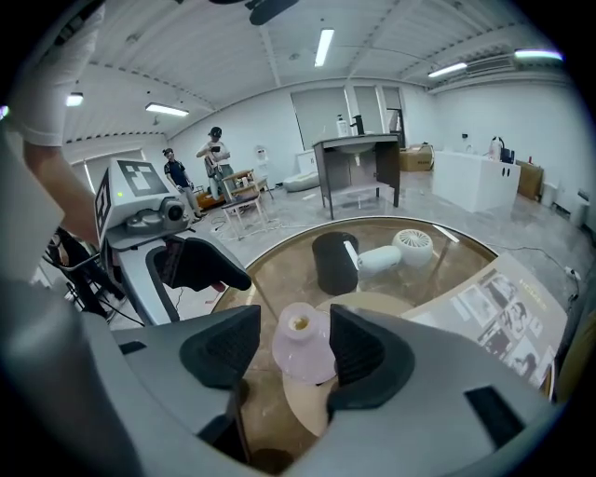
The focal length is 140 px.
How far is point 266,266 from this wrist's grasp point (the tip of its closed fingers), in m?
0.252

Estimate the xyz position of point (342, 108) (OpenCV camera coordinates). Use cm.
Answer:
(133.3, -362.7, 307.1)

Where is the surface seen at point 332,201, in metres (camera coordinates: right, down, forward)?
(0.525, -0.477, 1.900)

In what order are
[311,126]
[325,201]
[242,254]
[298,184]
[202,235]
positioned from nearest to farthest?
1. [202,235]
2. [242,254]
3. [325,201]
4. [298,184]
5. [311,126]

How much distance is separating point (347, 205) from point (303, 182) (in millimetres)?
1471

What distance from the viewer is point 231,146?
3.470m

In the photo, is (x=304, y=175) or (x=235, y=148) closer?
(x=304, y=175)

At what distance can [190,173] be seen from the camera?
12.232ft

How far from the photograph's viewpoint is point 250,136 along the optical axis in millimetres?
3375

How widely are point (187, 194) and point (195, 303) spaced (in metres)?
2.887

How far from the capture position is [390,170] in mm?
1262

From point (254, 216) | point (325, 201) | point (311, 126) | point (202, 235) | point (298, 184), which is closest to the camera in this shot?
point (202, 235)

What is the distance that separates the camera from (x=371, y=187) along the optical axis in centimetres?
141.2

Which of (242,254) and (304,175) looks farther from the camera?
(304,175)

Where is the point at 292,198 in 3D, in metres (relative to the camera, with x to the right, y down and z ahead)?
(-0.048, -0.673, 2.514)

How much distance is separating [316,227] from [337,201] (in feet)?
5.320

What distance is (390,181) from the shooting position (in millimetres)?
1319

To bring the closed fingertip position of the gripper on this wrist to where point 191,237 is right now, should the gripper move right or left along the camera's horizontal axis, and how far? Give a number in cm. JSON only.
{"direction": "left", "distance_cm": 12.7}

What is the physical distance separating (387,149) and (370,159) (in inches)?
12.02

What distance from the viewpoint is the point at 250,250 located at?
4.297 ft

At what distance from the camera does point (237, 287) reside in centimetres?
17.7

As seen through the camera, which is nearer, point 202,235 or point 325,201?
point 202,235

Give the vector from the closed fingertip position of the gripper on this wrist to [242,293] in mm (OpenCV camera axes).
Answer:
(-114, 80, 189)

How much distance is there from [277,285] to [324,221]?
1.172 m

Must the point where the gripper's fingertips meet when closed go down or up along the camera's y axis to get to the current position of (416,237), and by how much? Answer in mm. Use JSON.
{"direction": "up", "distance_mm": 50}

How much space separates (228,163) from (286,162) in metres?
2.028

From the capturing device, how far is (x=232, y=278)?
17.4cm
